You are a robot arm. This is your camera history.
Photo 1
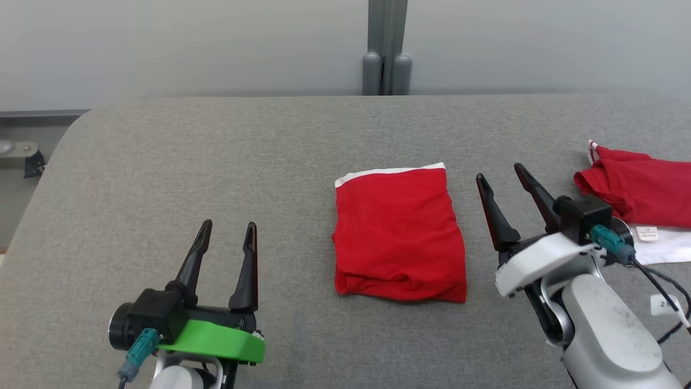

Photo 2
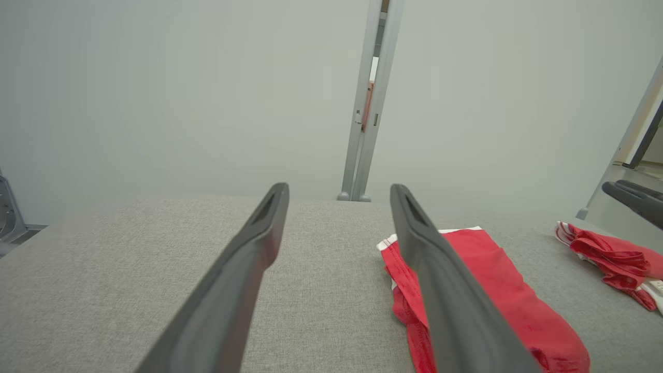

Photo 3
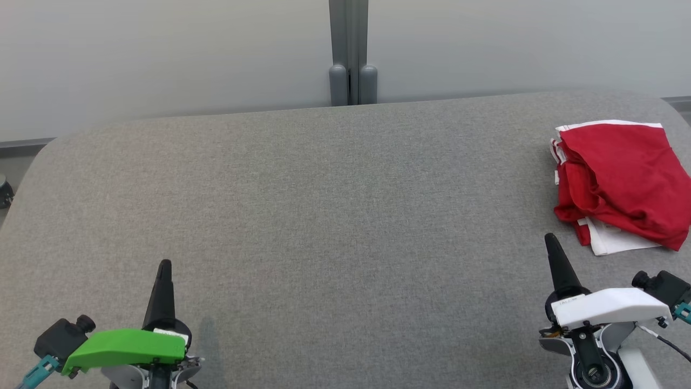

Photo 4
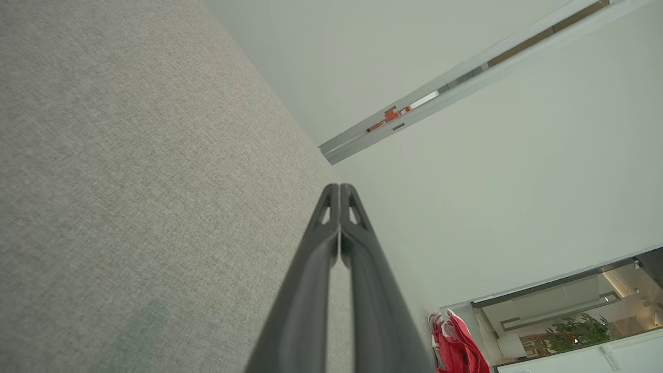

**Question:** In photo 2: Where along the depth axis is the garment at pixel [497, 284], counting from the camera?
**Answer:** roughly 10.0 inches

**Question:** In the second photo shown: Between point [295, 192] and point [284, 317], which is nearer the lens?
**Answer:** point [284, 317]

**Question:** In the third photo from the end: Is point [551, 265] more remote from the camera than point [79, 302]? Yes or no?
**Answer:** yes

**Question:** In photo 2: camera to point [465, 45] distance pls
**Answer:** roughly 26.9 inches

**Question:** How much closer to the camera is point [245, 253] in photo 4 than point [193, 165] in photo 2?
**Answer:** 20.5 inches

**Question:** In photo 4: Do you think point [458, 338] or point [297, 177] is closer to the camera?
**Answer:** point [297, 177]

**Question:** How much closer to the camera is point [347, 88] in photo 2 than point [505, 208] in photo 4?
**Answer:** 5.6 inches

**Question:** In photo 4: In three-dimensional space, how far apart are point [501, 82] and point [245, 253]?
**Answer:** roughly 29.2 inches

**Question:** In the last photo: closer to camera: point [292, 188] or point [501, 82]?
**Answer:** point [292, 188]

